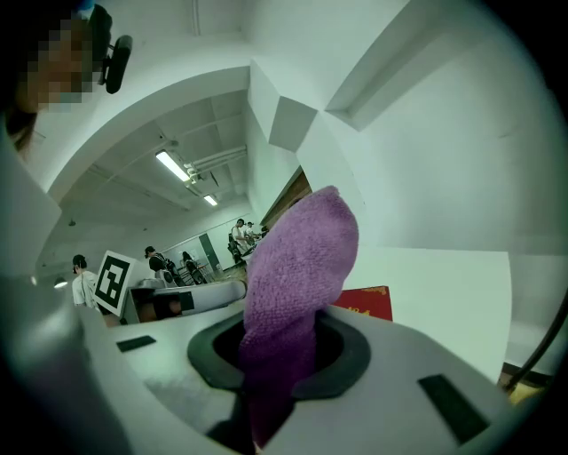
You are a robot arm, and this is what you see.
[request] Who's farther from the camera here, the point at column 166, row 186 or the point at column 314, row 271?
[reply] the point at column 166, row 186
[request] Say how much deeper the point at column 169, row 185 sits than the point at column 194, row 304.
[reply] approximately 2.81 m
[request] depth of the point at column 290, row 179
[reply] approximately 1.34 m
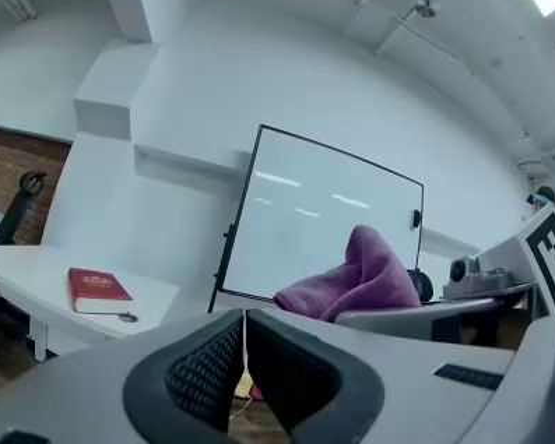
[request] Who's farther from the camera here, the point at column 334, row 42 or the point at column 116, row 137?
[reply] the point at column 334, row 42
[request] depth of the point at column 252, row 90
[reply] approximately 1.25 m
